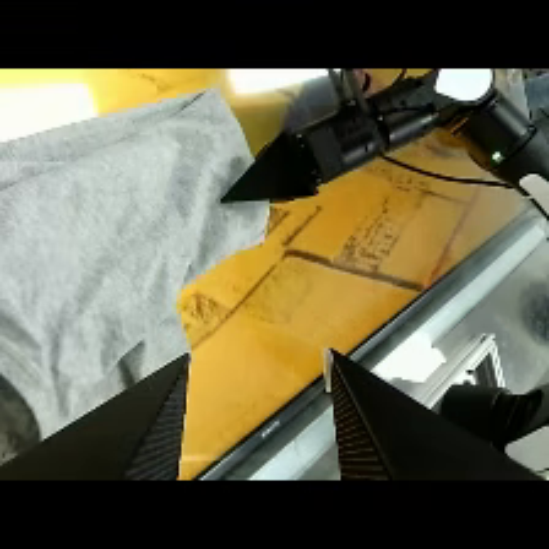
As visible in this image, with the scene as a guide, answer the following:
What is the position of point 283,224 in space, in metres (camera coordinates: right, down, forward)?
(0.030, -0.066, 0.649)

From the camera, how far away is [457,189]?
929mm

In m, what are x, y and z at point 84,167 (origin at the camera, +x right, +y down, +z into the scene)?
(-0.134, -0.091, 0.462)

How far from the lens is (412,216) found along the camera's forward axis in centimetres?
83.8

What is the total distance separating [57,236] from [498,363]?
2.495 ft

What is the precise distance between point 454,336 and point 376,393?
797mm

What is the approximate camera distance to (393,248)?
31.55 inches

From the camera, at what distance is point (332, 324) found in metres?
0.71

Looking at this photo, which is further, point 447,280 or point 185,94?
point 447,280

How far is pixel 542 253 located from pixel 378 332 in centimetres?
54.5

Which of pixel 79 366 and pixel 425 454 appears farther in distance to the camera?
pixel 79 366

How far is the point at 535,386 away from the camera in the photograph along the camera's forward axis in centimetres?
110.0

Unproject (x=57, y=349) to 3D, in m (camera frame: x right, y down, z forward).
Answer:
(-0.153, 0.050, 0.453)

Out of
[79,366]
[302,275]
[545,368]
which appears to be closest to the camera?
[79,366]

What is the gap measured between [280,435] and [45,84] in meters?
0.41

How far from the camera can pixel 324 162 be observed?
1.764 ft

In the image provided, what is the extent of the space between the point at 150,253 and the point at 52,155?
114 millimetres

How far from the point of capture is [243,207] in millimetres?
589

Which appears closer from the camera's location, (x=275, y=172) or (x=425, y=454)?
(x=425, y=454)

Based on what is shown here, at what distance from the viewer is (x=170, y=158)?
1.713ft

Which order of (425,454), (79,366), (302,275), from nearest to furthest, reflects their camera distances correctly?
(425,454) < (79,366) < (302,275)

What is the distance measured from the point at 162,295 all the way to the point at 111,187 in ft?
0.35

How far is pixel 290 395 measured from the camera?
65.6 cm
